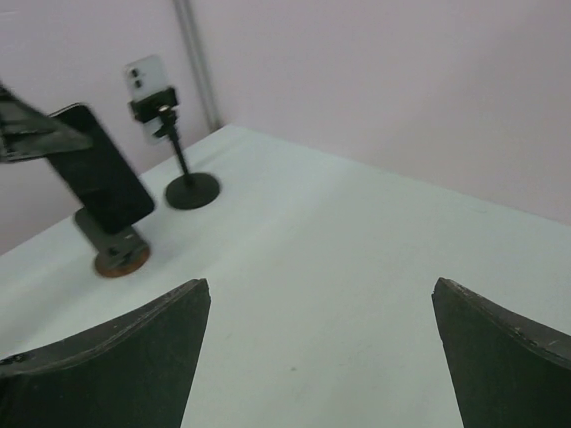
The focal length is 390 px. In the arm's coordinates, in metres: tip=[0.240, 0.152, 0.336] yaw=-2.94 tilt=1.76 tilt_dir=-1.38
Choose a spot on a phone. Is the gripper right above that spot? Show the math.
Phone: pixel (99, 164)
Spot straight below the gripper: below the picture
Gap right in the picture ≈ -0.269 m
Gap up in the picture ≈ 0.302 m
Picture right, in the arm's axes = (cos(yaw), sin(yaw)) = (cos(-2.94), sin(-2.94)) = (-0.980, -0.200)
Picture up, in the arm's axes = (-sin(yaw), cos(yaw)) = (0.200, -0.980)
Move = gap right × picture right + gap up × picture up = -0.269 × (-0.980, -0.200) + 0.302 × (0.200, -0.980) = (0.324, -0.242) m
Target = tip + move = (0.240, 0.152) + (0.324, -0.242) = (0.564, -0.090) m
Distance to move = √(0.324² + (-0.242)²) = 0.404 m
Lined up (within 0.02 m)? 0.404 ≥ 0.02, so no
